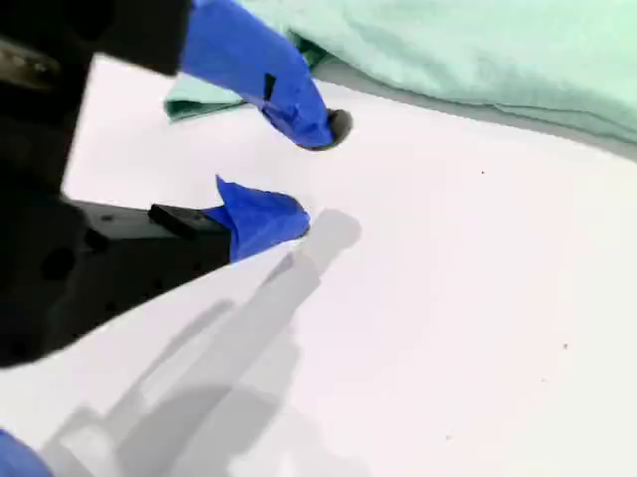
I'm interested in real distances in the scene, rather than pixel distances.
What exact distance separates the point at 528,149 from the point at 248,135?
11.9 centimetres

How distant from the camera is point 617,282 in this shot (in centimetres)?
10.7

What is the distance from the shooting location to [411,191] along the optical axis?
143 millimetres

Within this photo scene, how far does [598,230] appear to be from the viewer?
11.5 cm

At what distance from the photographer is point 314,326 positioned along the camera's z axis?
0.418ft

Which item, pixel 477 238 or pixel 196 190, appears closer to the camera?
pixel 477 238

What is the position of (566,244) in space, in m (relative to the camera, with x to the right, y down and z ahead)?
(0.073, 0.000, 0.116)

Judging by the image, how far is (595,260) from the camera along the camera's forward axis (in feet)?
0.363

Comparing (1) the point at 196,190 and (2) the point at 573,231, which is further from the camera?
(1) the point at 196,190

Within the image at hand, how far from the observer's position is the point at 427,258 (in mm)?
127

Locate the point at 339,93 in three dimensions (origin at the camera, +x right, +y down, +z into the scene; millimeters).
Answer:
(8, -70, 183)

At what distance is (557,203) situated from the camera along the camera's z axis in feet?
0.403

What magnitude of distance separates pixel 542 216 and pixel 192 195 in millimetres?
138

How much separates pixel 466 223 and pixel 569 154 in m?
0.043

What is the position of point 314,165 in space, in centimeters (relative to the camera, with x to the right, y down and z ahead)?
(-0.3, -3.3, 16.3)

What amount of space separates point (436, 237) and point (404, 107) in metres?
0.067

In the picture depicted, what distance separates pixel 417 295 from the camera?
0.122 metres

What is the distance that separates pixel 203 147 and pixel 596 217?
16.3cm

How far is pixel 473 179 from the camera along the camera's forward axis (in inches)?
5.38

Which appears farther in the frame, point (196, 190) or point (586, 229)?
point (196, 190)
